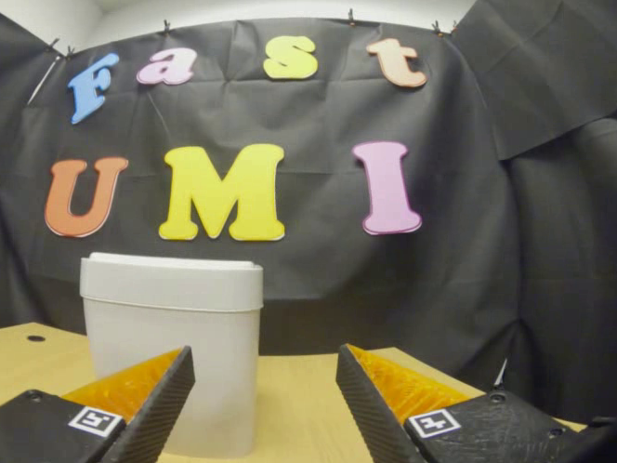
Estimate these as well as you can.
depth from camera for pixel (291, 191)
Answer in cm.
That's 79.9 cm.
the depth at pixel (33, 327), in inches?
It's roughly 22.3 in from the lens.
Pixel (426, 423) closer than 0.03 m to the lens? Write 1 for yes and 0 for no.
0
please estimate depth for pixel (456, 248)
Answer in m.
About 0.779 m from the camera.
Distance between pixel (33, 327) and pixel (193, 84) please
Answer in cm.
My estimate is 106.2 cm.
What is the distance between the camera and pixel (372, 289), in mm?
Somewhere near 762 mm.
